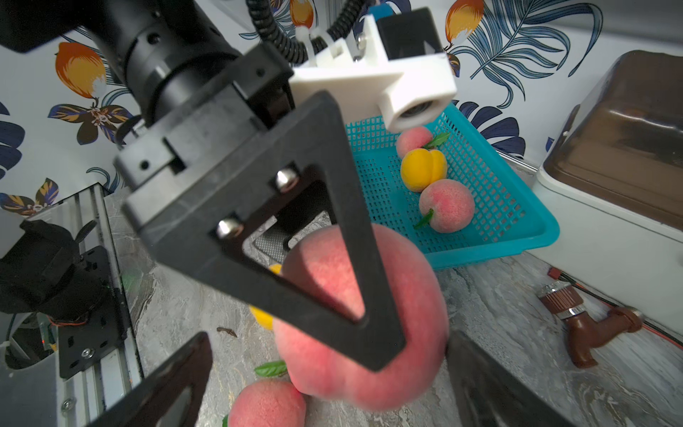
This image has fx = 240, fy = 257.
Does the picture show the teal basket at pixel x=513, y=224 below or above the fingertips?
The teal basket at pixel x=513, y=224 appears above the fingertips in the picture.
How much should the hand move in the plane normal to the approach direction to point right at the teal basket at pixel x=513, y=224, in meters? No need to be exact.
It's 0.25 m right and 0.08 m down in the gripper's frame.
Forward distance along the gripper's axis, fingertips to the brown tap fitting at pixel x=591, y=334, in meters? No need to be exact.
Looks like 0.13 m.
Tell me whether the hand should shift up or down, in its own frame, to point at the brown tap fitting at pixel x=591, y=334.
Move down.
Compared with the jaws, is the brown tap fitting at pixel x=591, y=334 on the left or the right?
That's right.
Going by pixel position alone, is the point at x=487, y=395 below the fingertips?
Yes.
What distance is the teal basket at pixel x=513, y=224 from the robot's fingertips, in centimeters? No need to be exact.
Around 34 cm, I'd say.
